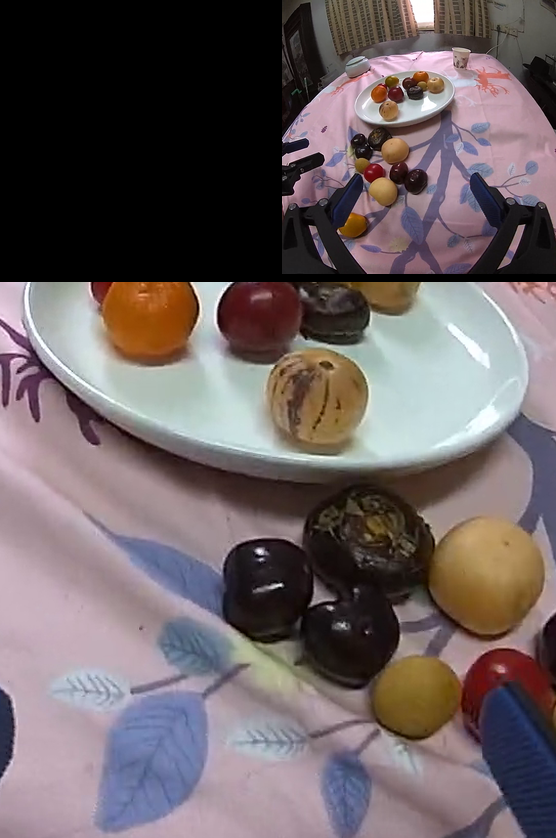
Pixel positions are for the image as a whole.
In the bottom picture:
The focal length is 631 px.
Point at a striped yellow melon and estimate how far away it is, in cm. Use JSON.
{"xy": [317, 400], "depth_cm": 24.0}
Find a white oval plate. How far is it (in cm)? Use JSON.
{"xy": [460, 395], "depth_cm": 30.5}
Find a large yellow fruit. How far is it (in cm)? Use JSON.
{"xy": [486, 576], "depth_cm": 20.5}
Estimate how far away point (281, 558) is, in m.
0.203
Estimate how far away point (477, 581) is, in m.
0.207
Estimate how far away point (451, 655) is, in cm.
21.1
